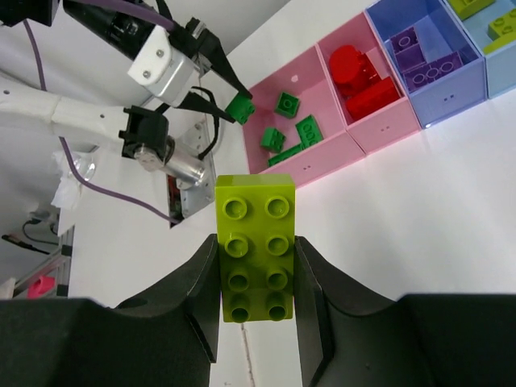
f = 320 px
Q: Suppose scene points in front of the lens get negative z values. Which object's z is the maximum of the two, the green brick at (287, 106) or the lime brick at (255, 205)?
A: the lime brick
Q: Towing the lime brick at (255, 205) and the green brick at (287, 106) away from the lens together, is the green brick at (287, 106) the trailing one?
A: no
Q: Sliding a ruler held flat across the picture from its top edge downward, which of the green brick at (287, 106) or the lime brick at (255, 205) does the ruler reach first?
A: the green brick
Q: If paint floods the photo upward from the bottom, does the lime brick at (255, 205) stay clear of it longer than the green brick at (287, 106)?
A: no
